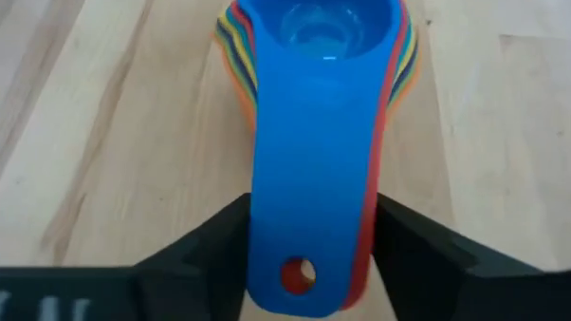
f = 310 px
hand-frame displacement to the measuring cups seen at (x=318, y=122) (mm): right: 0, up: 33 and back: 12
